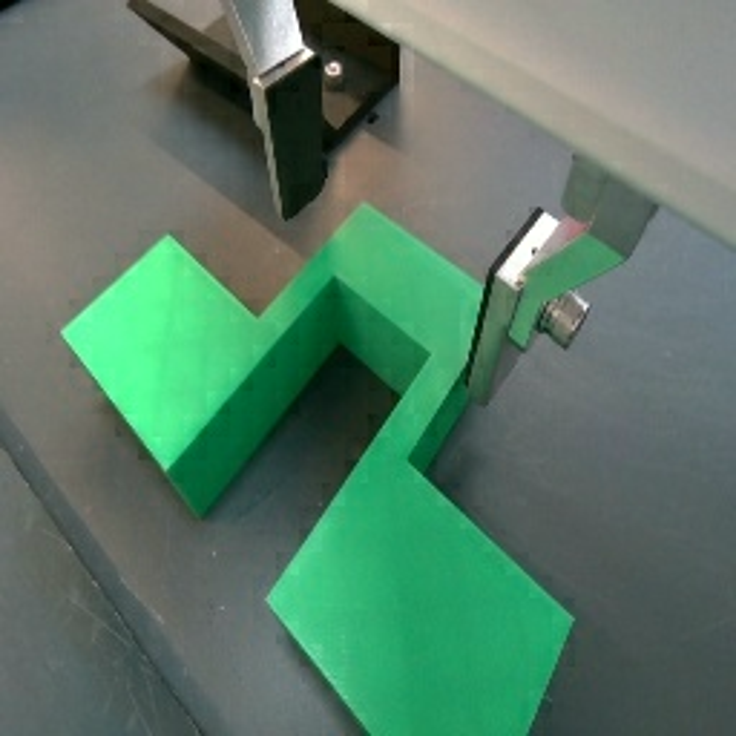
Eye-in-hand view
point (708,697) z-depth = 12 cm
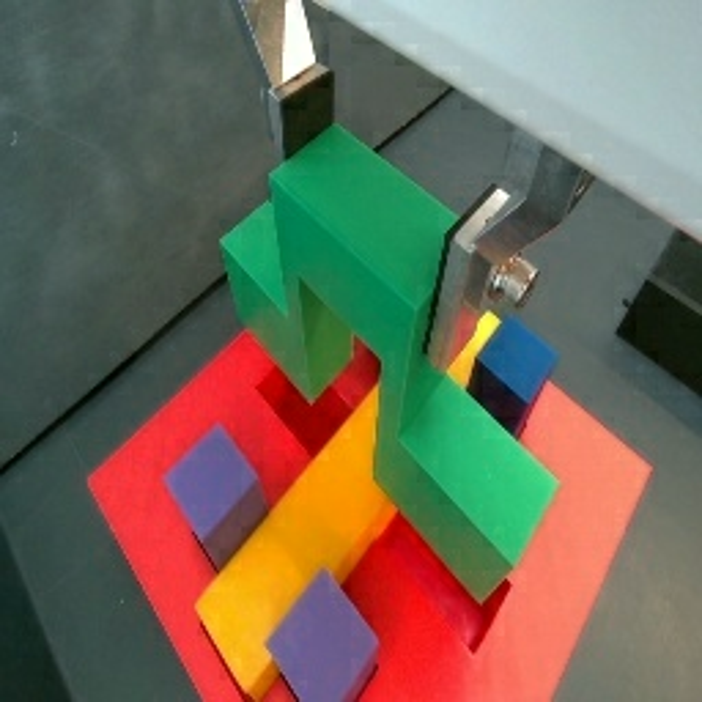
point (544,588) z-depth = 21 cm
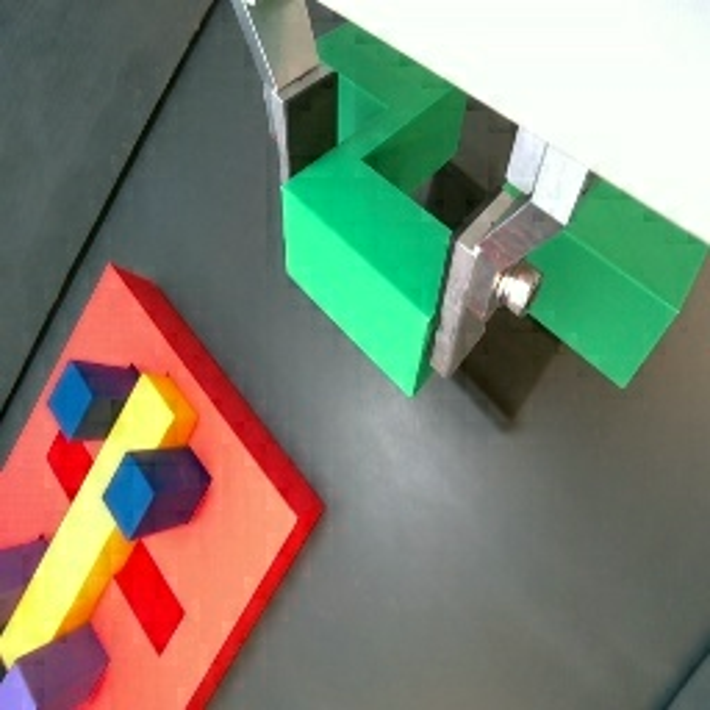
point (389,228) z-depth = 15 cm
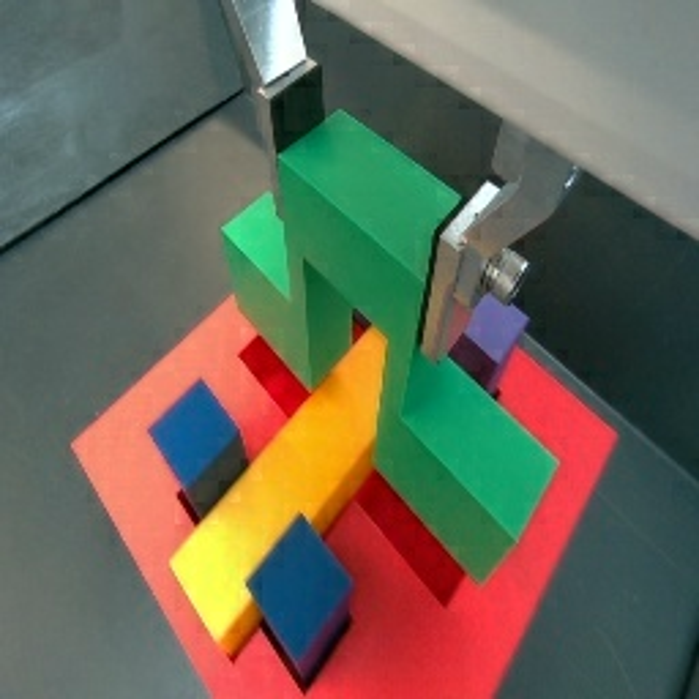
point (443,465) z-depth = 15 cm
